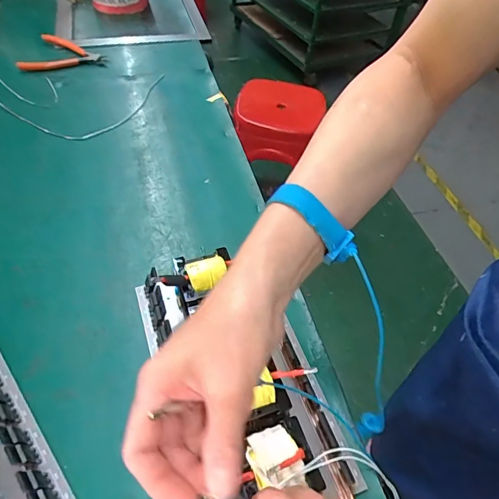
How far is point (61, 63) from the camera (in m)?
0.724
